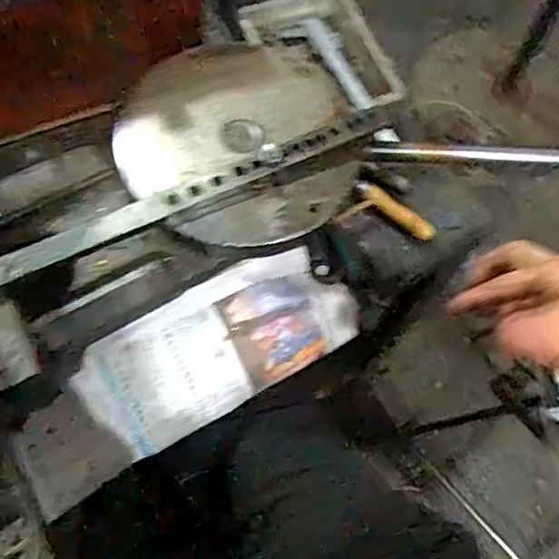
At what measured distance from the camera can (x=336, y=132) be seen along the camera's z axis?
0.464 m

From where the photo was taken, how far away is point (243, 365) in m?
0.536

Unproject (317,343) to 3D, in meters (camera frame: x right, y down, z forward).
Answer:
(0.035, 0.060, 0.562)

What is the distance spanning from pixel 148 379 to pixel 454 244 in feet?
1.076

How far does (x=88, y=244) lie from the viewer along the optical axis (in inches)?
16.74

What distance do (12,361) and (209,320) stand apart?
0.572 feet

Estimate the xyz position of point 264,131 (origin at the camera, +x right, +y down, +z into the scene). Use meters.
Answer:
(-0.012, -0.118, 0.475)

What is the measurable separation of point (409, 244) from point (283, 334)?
0.546ft

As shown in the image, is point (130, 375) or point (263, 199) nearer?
point (263, 199)

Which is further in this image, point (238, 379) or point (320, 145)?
point (238, 379)

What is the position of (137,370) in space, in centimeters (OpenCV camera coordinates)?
(-12.0, 7.7, 50.6)

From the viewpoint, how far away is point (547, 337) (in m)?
0.351

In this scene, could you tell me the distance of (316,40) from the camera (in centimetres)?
65.6

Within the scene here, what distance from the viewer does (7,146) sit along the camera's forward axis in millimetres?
474

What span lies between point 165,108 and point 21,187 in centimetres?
12.9

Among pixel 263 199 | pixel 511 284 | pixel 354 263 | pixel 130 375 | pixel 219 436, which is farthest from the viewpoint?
pixel 354 263

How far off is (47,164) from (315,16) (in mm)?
347

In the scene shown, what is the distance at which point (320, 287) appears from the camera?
55.6 centimetres

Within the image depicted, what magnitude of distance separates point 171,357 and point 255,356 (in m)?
0.075

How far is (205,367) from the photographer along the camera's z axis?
527 mm

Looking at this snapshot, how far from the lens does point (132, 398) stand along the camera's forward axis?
50.6 centimetres

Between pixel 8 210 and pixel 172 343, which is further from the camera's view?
pixel 172 343

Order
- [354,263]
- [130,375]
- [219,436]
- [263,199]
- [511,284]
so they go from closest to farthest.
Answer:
1. [511,284]
2. [263,199]
3. [130,375]
4. [219,436]
5. [354,263]
